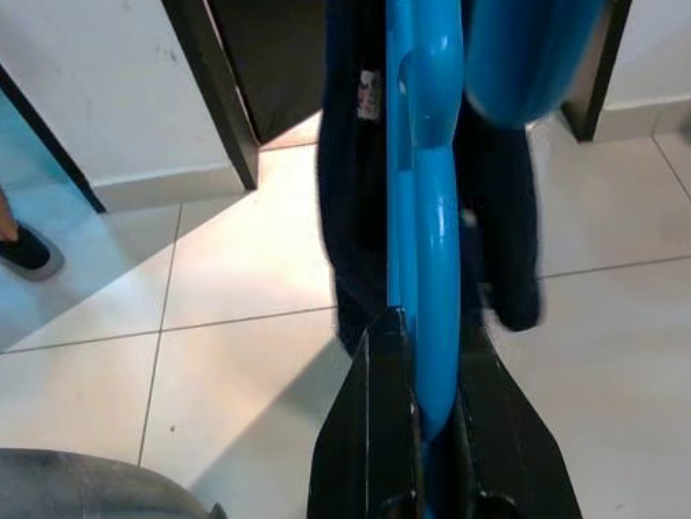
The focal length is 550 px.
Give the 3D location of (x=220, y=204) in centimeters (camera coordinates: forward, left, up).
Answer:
(124.1, 27.6, 12.5)

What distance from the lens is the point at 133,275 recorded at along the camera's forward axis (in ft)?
3.808

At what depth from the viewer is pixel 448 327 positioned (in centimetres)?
7.6

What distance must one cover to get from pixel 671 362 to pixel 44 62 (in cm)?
117.2

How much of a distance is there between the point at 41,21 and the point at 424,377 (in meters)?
1.064

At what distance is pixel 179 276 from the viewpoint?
3.764ft

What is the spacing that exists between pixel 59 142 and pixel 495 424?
1.205 m

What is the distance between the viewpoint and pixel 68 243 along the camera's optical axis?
1.268m

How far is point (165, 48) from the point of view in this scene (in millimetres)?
963

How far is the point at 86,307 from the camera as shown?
1128 mm

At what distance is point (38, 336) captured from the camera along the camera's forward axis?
110.9 centimetres

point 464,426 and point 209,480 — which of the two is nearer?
point 464,426

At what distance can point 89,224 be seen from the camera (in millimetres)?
1299

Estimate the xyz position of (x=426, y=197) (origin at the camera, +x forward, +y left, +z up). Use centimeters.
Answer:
(7.9, -1.2, 0.9)

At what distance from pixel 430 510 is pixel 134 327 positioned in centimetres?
108.9

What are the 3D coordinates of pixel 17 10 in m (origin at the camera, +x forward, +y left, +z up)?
(0.904, 0.525, 0.400)

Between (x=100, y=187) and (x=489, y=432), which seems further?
(x=100, y=187)

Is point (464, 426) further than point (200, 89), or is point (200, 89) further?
point (200, 89)

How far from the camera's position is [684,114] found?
112.7 centimetres

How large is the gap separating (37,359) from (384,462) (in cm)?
118.0

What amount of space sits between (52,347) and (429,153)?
3.841ft
